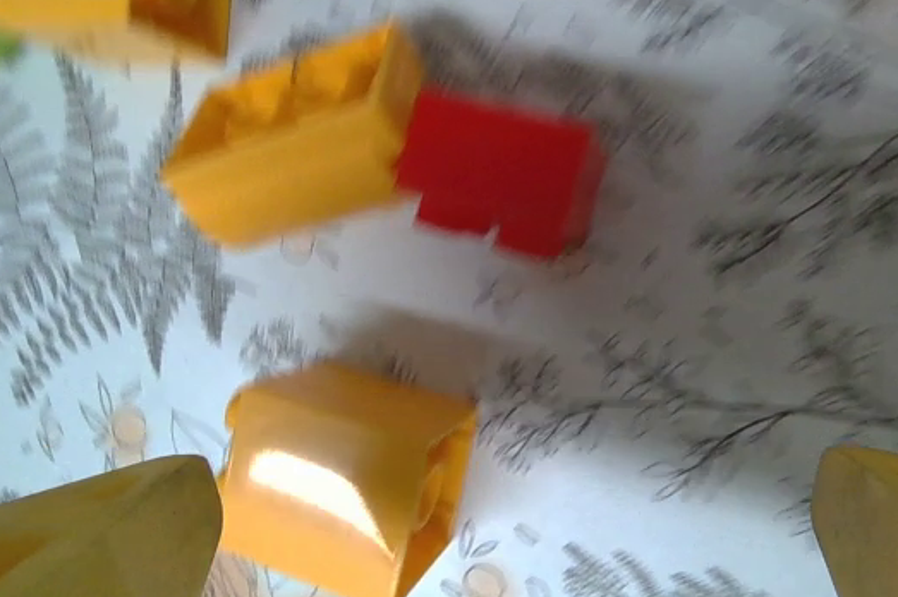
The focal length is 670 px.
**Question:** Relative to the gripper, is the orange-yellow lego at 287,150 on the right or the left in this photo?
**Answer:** left

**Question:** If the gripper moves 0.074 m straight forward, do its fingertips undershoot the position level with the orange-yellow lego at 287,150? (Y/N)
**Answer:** N

